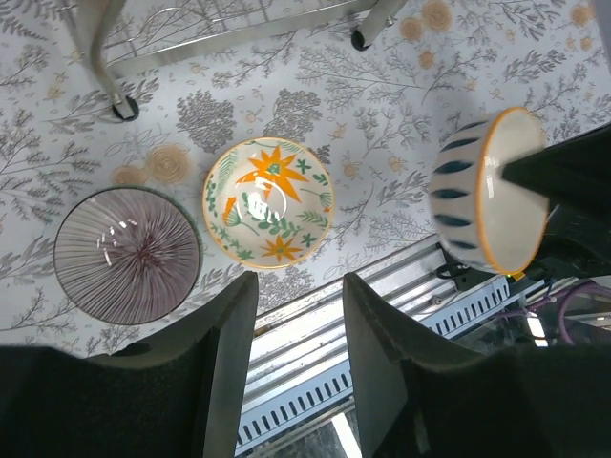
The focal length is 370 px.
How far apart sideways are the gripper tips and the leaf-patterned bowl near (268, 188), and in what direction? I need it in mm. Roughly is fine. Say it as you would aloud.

Left thirty-six millimetres.

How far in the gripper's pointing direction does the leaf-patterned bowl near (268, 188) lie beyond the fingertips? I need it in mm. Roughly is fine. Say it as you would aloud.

Two hundred four millimetres.

